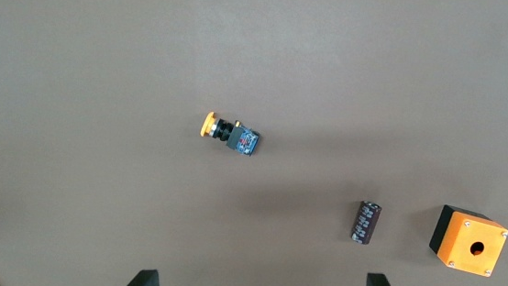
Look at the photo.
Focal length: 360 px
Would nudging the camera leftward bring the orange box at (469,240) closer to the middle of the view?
no
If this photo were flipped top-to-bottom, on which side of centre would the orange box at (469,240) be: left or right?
right
